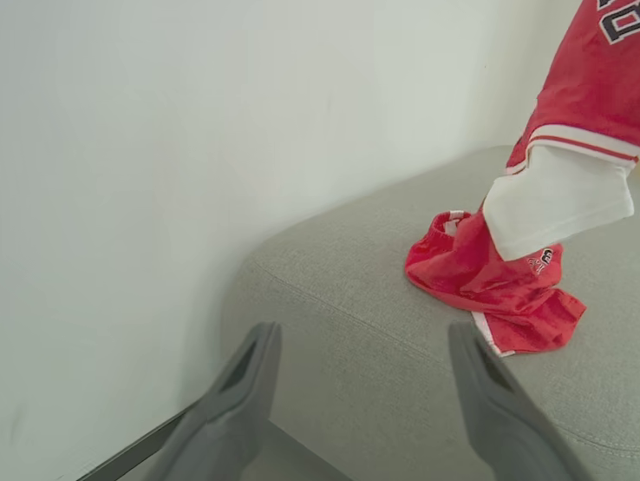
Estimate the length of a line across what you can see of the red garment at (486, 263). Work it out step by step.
Actual span ≈ 20.3 cm
Edges: (433, 220), (572, 334)
Apparent span = sqrt((572 - 433)^2 + (334 - 220)^2) = 180 px
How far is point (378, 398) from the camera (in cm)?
45.9
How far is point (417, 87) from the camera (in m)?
0.827
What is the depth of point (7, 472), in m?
0.463
